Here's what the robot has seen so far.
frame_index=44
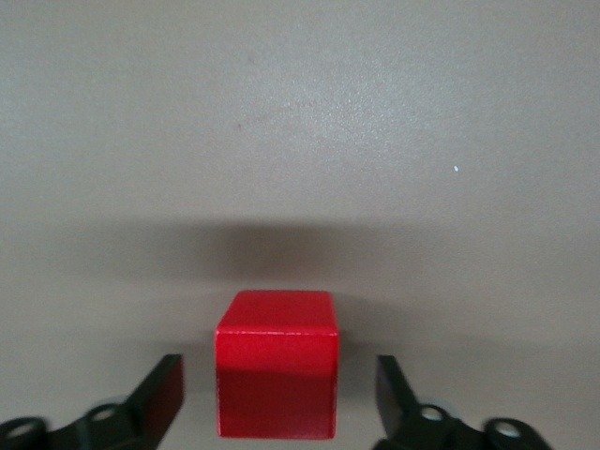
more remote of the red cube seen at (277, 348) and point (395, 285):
point (395, 285)
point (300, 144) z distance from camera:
17.4 centimetres
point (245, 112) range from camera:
17.2 centimetres
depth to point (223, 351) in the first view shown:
13.9 centimetres
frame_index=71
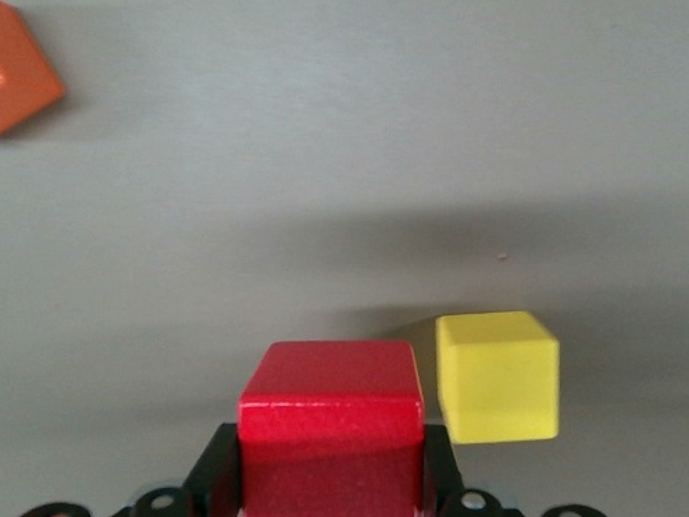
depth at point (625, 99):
26.8 centimetres
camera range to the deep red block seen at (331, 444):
14.5 centimetres
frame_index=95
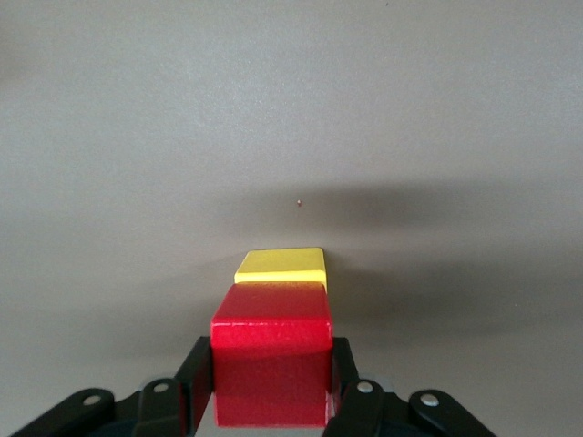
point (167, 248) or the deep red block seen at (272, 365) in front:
the deep red block seen at (272, 365)
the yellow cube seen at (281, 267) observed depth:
19.9 centimetres
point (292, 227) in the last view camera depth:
23.3 centimetres
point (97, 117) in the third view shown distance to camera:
22.2 centimetres
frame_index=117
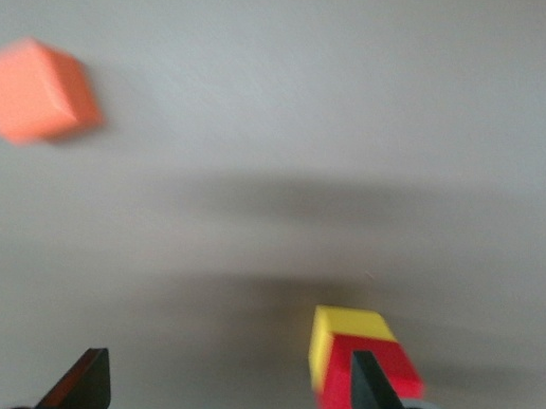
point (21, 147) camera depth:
30.6 centimetres
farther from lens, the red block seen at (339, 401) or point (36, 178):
point (36, 178)
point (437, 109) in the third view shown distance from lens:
21.7 centimetres
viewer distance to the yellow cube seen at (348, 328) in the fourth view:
30.2 centimetres
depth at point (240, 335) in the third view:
14.3 centimetres
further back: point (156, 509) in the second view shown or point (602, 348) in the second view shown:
point (602, 348) in the second view shown
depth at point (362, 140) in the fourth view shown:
31.0 centimetres
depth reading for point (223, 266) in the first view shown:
18.3 centimetres
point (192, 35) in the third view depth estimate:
21.1 centimetres
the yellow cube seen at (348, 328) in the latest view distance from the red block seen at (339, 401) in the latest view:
6.0 centimetres
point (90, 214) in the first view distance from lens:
18.0 centimetres
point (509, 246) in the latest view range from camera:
32.7 centimetres
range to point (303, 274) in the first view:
18.3 centimetres
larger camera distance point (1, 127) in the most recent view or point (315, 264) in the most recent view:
point (315, 264) in the most recent view
